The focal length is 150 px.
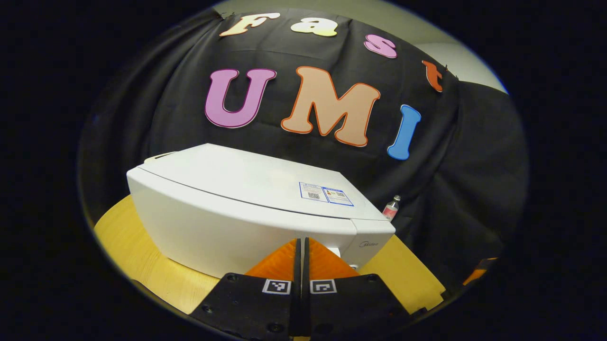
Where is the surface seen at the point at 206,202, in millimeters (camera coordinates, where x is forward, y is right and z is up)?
(124, -94, -33)

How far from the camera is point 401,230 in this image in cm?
72.4

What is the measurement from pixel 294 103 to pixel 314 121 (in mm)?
99

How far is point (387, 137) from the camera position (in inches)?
21.47

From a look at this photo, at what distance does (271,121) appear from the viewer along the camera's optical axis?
49.7 centimetres

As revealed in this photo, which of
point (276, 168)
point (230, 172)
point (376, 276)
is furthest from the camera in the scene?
point (276, 168)

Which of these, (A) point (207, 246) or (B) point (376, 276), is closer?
(B) point (376, 276)

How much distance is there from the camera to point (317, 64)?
43.3cm

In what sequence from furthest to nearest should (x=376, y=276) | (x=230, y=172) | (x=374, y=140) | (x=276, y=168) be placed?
(x=374, y=140) > (x=276, y=168) > (x=230, y=172) > (x=376, y=276)

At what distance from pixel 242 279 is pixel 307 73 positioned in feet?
2.012

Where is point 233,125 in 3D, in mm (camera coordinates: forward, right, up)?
(507, -264, 205)

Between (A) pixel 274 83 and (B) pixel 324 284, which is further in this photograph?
(A) pixel 274 83

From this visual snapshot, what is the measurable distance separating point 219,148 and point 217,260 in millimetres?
279

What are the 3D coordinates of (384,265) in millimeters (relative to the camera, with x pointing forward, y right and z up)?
(319, 242, -315)

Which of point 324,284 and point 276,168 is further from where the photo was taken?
point 276,168

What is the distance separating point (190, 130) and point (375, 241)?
766 mm

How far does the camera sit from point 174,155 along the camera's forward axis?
199mm

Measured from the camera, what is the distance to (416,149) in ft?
1.849

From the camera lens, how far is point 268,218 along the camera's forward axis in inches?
5.27

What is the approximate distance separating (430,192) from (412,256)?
46.4 cm

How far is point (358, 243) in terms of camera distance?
0.156m

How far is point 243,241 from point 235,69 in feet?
2.209

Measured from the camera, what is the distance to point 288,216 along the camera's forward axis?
0.481 ft
